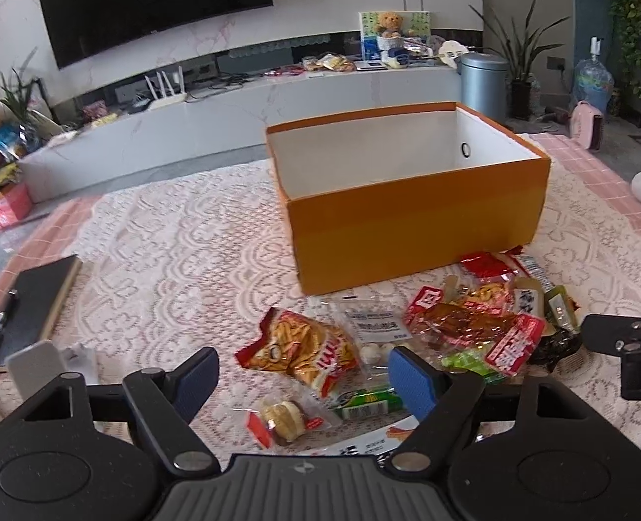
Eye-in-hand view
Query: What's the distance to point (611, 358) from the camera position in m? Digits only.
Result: 0.26
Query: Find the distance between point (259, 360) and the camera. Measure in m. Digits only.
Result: 0.27
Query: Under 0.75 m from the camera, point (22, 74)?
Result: No
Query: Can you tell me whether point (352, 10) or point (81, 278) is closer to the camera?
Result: point (81, 278)
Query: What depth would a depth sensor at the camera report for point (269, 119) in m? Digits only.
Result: 1.66
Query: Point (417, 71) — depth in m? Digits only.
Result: 1.58
